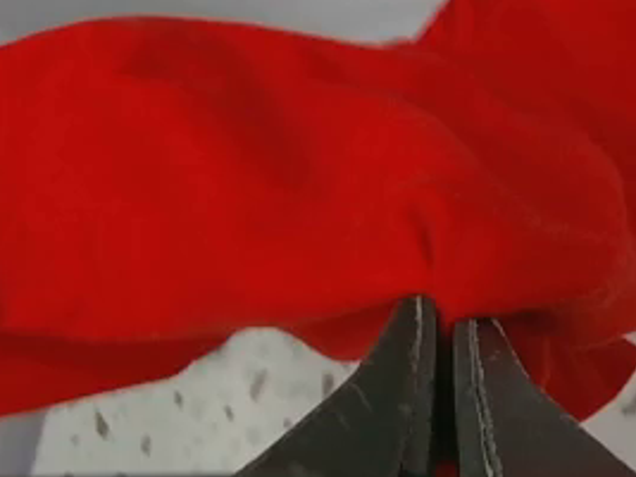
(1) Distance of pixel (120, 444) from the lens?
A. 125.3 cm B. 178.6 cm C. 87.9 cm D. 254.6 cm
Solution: C
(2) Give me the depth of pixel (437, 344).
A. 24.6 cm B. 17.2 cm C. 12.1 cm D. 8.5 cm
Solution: C
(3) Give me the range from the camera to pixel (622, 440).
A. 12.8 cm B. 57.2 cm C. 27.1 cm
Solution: B
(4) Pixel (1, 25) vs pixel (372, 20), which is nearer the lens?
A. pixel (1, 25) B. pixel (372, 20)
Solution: B
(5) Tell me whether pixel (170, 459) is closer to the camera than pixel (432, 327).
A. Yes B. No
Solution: B
